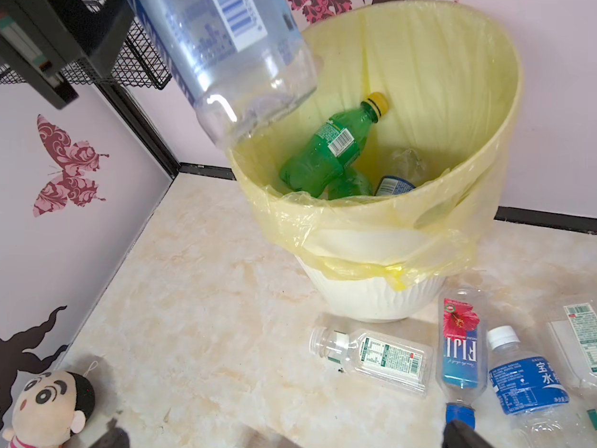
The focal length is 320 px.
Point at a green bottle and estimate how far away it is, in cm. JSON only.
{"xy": [332, 151], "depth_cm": 40.5}
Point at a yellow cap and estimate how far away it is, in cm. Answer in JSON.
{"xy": [376, 99], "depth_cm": 41.9}
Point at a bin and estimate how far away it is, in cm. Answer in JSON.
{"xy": [379, 250], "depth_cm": 27.9}
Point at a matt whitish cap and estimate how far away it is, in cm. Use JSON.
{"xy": [500, 336], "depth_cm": 39.3}
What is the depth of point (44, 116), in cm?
59.6
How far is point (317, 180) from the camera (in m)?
0.423
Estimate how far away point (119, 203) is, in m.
0.757
